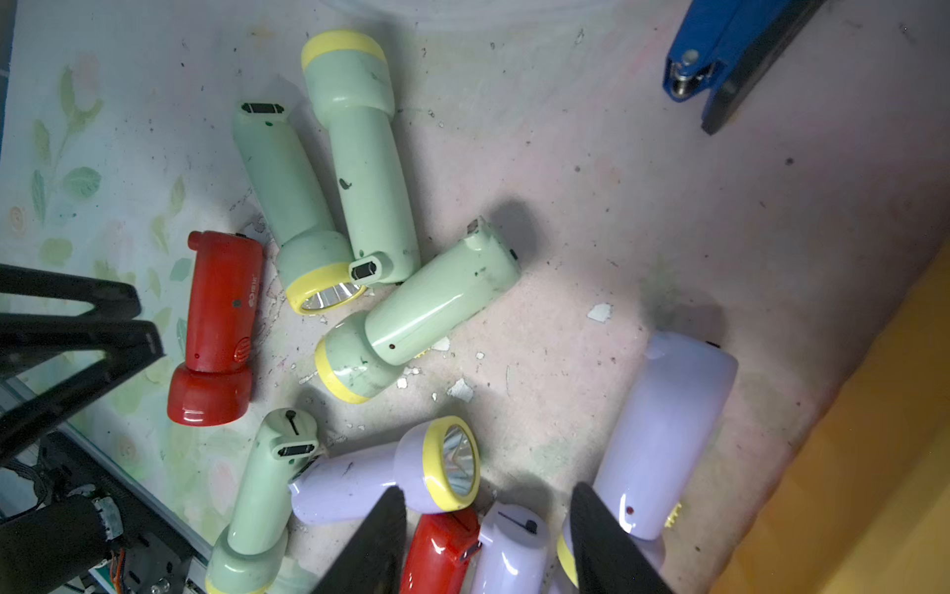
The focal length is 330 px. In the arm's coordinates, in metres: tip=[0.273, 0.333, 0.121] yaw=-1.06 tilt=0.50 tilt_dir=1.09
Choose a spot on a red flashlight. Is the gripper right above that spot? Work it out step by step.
Red flashlight: pixel (209, 392)
Spot straight below the gripper: (533, 390)
Error right in the picture ≈ -0.216 m
Error up in the picture ≈ -0.012 m
Picture right, in the arm's axes = (cos(yaw), sin(yaw)) = (cos(-1.06), sin(-1.06)) = (0.489, -0.872)
Picture up, in the arm's axes = (-sin(yaw), cos(yaw)) = (0.872, 0.489)
Move = error right * picture right + error up * picture up = -0.216 * (0.489, -0.872) + (-0.012) * (0.872, 0.489) = (-0.116, 0.182) m
Goal = tip + move = (0.273, 0.333) + (-0.116, 0.182) = (0.157, 0.515) m
Length of the move = sqrt((-0.116)^2 + 0.182^2) = 0.216 m
Lined up (within 0.02 m)? 0.216 >= 0.02, so no
